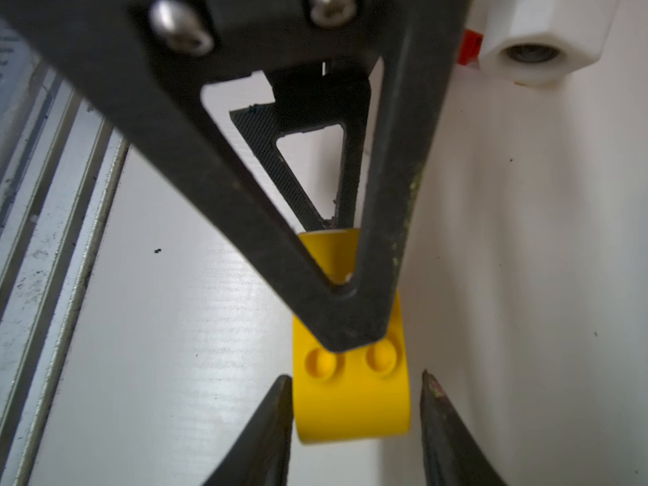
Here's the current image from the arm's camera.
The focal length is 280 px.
measured depth of the surface at (566, 228) (cm): 16.5
distant one of the surface at (494, 182), the surface at (42, 87): surface at (42, 87)
depth reading for the surface at (68, 234) (cm): 20.2
viewer distance to the surface at (89, 353) (cm): 18.3
the surface at (536, 455) depth estimate (cm): 14.1
